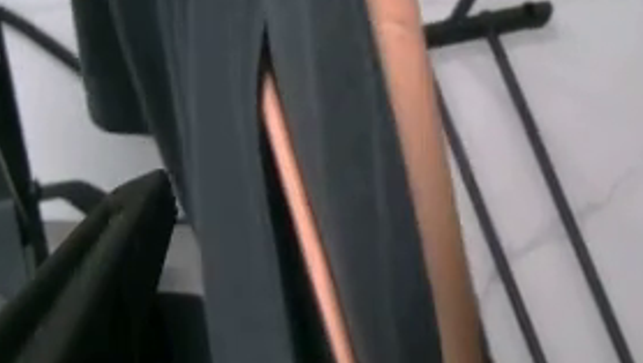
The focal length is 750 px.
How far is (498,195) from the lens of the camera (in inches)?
47.65

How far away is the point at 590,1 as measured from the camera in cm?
137.2

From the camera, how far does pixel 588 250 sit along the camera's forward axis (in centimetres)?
120.1

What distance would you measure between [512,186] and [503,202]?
0.113ft

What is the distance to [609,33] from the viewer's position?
53.34 inches

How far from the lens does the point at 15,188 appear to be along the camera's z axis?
0.373 metres

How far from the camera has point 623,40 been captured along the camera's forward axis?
4.452 ft

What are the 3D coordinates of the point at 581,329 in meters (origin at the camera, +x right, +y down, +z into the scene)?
(0.420, 0.238, 1.155)

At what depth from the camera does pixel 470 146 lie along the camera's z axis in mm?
1232

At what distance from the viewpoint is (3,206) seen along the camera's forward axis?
37.1cm

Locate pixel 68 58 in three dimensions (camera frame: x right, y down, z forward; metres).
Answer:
(-0.378, -0.184, 1.181)

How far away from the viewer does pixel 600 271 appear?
3.911ft

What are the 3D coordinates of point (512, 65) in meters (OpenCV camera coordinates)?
(0.338, -0.204, 1.296)
